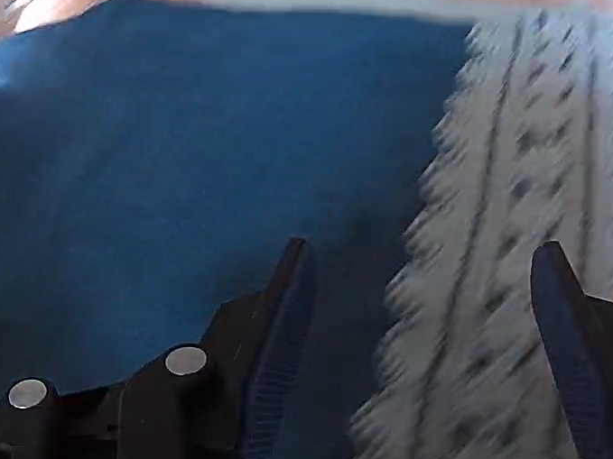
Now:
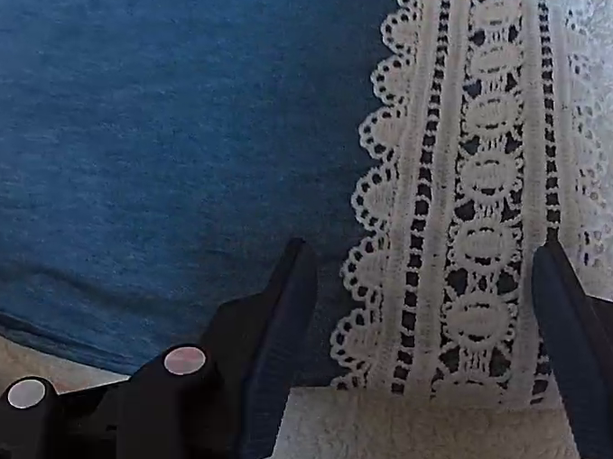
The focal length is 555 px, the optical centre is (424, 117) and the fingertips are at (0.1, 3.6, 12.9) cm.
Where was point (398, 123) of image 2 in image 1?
[430, 276]
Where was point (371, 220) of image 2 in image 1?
[387, 376]
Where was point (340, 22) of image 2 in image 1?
[383, 166]
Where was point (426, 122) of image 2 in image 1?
[458, 275]
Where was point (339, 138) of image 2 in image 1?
[371, 288]
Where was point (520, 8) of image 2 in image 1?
[566, 159]
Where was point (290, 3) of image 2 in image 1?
[335, 141]
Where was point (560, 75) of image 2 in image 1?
[599, 233]
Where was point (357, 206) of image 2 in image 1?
[378, 361]
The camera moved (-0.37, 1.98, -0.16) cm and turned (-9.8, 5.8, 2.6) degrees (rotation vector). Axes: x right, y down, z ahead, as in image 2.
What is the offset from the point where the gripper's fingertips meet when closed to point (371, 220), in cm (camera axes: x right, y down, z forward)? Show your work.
Match in image 1: (387, 376)
Lens distortion: too large to triangulate
Estimated depth ≈ 14.2 cm
Right of the camera = (x − centre x) × depth / focal length = (371 − 424) × 14.2 / 555 = -1.4 cm
Down from the camera = (y − centre y) × depth / focal length = (220 − 117) × 14.2 / 555 = 2.6 cm
Offset = (right, down, depth) − fingertips = (-1.4, 2.6, 14.2) − (0.1, 3.6, 12.9) = (-1.5, -1.0, 1.3) cm
Between the fingers? maybe
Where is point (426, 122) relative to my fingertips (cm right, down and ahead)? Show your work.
Match in image 1: (458, 275)
Lens distortion: too large to triangulate
Estimated depth ≈ 15.4 cm
Right of the camera = (x − centre x) × depth / focal length = (426 − 424) × 15.4 / 555 = 0.1 cm
Down from the camera = (y − centre y) × depth / focal length = (122 − 117) × 15.4 / 555 = 0.1 cm
Offset = (right, down, depth) − fingertips = (0.1, 0.1, 15.4) − (0.1, 3.6, 12.9) = (0.0, -3.5, 2.5) cm
Between the fingers? no
